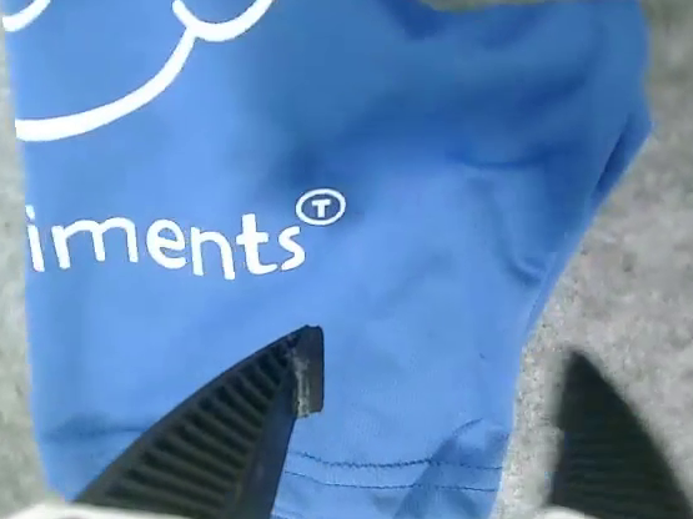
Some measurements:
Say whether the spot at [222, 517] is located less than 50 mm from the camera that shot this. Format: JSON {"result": false}
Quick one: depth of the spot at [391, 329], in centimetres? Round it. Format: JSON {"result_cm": 16}
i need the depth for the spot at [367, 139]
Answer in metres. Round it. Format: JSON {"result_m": 0.14}
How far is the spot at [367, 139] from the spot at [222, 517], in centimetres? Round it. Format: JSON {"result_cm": 9}
